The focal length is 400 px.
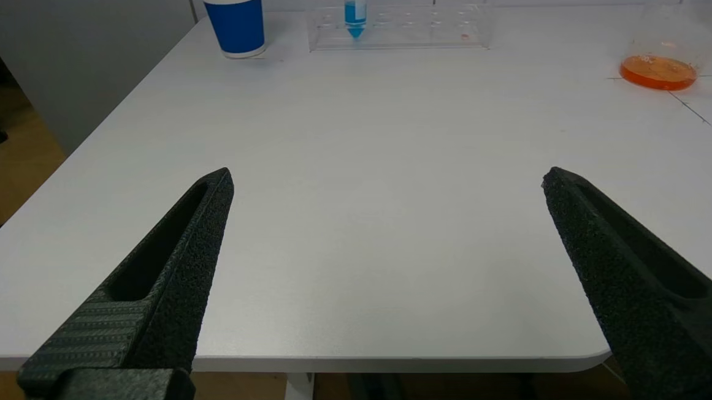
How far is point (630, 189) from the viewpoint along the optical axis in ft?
0.98

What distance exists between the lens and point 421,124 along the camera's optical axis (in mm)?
378

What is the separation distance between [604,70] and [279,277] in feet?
1.44

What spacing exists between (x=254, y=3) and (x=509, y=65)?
32.1 centimetres

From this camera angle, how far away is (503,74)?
45.3cm

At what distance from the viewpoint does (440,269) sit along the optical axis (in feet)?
0.83

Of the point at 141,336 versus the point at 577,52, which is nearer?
the point at 141,336

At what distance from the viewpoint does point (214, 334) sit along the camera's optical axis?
0.23 meters

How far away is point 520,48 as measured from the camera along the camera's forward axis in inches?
20.09

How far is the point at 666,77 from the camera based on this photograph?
40.2 cm

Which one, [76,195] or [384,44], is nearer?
[76,195]

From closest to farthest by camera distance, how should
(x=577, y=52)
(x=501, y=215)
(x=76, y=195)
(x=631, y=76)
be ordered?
(x=501, y=215) < (x=76, y=195) < (x=631, y=76) < (x=577, y=52)

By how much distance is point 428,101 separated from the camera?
1.353 feet

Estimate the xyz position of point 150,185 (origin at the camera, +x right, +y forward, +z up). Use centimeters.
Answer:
(-17.0, 32.8, 1.2)

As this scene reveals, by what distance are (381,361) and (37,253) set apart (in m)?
0.25

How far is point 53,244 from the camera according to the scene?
0.29 meters

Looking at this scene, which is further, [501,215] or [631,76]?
[631,76]

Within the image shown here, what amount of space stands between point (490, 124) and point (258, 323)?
0.28 m

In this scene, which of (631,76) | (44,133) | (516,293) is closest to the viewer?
(516,293)

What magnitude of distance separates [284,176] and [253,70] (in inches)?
8.75

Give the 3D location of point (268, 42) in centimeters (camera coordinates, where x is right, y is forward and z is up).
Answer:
(-12.4, 55.9, 22.5)

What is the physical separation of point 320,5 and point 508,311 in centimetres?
58.9

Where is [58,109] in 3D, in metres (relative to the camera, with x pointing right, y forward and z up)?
(-0.655, 0.863, 0.199)
